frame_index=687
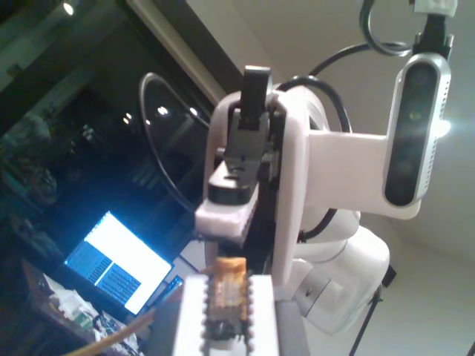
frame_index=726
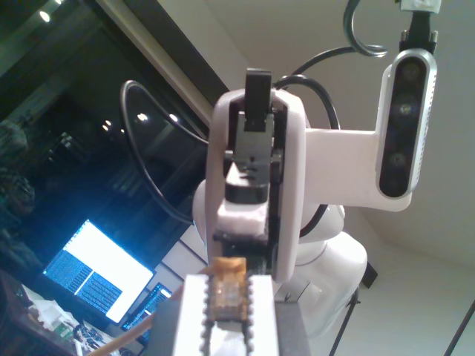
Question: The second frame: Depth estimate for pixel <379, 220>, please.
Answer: Along the camera's viewing axis, pixel <379, 220> is 10.2 feet out.

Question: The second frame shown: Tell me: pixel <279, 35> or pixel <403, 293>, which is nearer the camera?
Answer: Checking pixel <279, 35> against pixel <403, 293>, the one with less depth is pixel <279, 35>.

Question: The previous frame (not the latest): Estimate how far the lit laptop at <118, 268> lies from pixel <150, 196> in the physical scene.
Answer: Taking depth into account, pixel <150, 196> and the lit laptop at <118, 268> are 3.7 feet apart.

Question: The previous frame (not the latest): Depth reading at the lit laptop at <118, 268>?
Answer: The depth at the lit laptop at <118, 268> is 6.5 feet.

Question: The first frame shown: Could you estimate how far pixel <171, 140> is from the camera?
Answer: The distance between the lens and pixel <171, 140> is 10.1 feet.

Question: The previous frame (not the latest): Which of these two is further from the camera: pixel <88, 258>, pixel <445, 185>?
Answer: Of pixel <88, 258> and pixel <445, 185>, the more remote from the camera is pixel <445, 185>.

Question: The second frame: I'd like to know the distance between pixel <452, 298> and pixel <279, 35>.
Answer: Pixel <279, 35> lies at a distance from pixel <452, 298> of about 6.0 feet.

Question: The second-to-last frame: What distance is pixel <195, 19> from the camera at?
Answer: Relative to the camera, pixel <195, 19> sits at a depth of 7.9 feet.

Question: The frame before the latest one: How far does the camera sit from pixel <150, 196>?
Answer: The estimated depth of pixel <150, 196> from the camera is 10.1 feet.

